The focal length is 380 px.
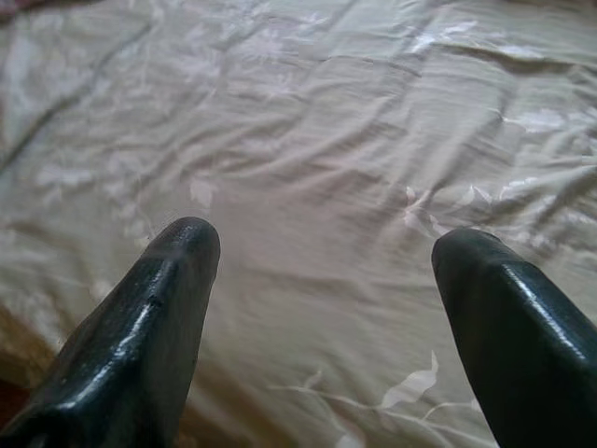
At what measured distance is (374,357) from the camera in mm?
347

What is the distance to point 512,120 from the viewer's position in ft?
1.714

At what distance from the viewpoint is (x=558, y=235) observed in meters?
0.415

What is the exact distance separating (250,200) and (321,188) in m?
0.085

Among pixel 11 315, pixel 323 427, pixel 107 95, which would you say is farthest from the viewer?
pixel 107 95

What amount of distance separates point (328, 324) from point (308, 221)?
11.8 cm

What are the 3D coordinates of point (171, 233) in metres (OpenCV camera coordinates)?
(-0.031, 0.003, 0.091)

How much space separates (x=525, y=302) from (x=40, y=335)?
43.0 cm

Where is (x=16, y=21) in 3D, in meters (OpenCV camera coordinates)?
(-0.459, -0.328, 0.610)

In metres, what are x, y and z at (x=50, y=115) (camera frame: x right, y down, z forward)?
(-0.334, -0.145, 0.503)

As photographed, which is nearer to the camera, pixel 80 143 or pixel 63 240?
pixel 63 240

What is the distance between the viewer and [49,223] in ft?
1.362

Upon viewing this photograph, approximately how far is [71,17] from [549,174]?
30.21 inches

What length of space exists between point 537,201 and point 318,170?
26.0 centimetres

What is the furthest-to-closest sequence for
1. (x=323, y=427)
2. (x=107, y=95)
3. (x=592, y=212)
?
1. (x=107, y=95)
2. (x=592, y=212)
3. (x=323, y=427)

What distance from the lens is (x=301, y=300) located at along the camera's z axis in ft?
1.228

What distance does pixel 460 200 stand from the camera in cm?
43.9

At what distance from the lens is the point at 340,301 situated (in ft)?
1.228

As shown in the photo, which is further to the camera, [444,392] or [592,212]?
[592,212]

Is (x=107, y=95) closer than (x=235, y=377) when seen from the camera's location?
No

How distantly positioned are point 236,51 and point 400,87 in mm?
263

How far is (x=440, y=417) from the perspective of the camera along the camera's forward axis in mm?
320

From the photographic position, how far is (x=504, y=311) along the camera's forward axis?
0.230ft
